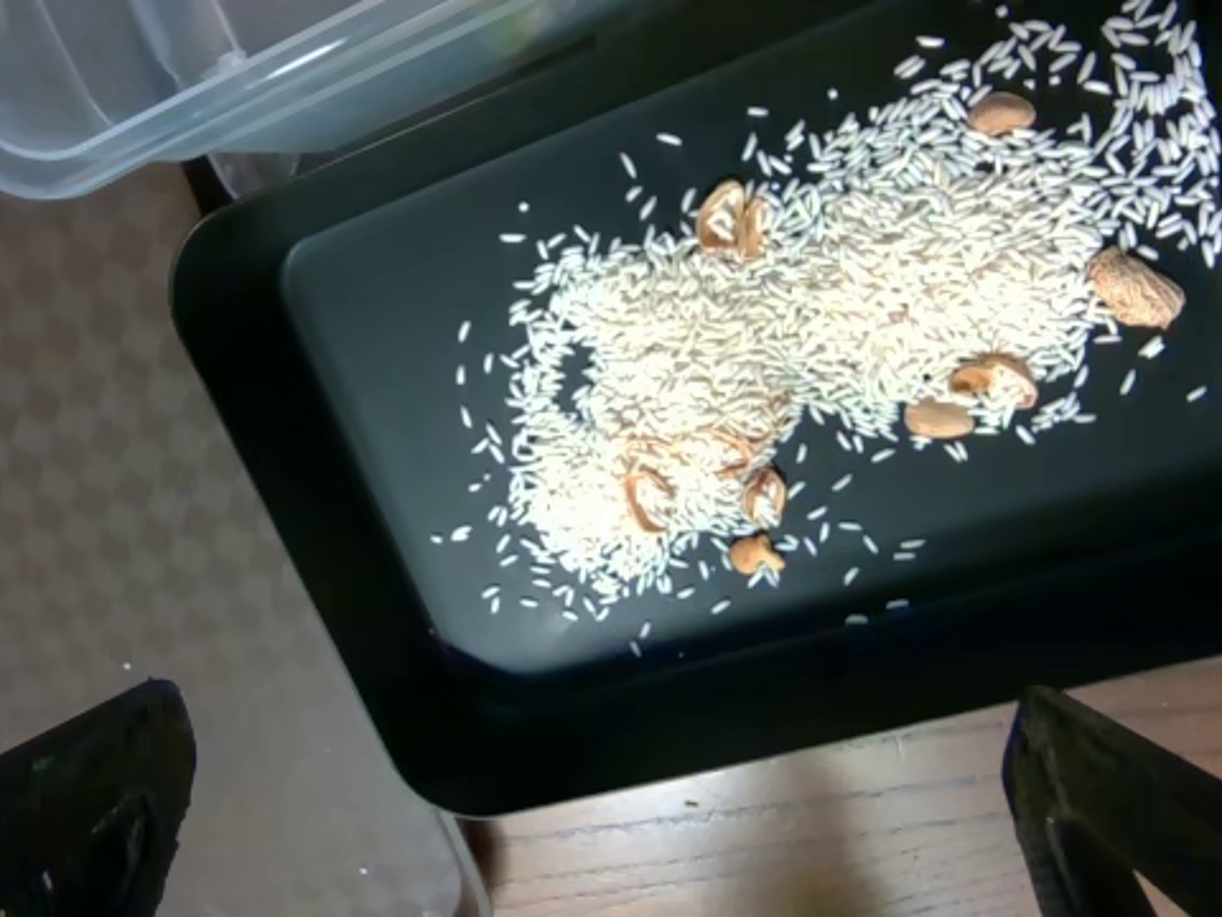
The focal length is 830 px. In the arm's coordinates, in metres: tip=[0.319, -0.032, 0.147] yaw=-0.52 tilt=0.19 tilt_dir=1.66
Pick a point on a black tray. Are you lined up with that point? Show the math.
Black tray: at (1192, 533)
Going straight down, the gripper lands at: (647, 433)
Offset right in the image ≈ 0.157 m
Offset up in the image ≈ -0.024 m
Image right, in the arm's axes = (cos(yaw), sin(yaw)) = (cos(-0.52), sin(-0.52)) = (0.868, -0.497)
Image up, in the arm's axes = (-sin(yaw), cos(yaw)) = (0.497, 0.868)
Move = offset right × image right + offset up × image up = 0.157 × (0.868, -0.497) + (-0.024) × (0.497, 0.868) = (0.124, -0.099) m
Target = tip + move = (0.319, -0.032) + (0.124, -0.099) = (0.443, -0.131) m
Distance to move = √(0.124² + (-0.099)²) = 0.159 m
Lined up (within 0.02 m)? 0.159 ≥ 0.02, so no
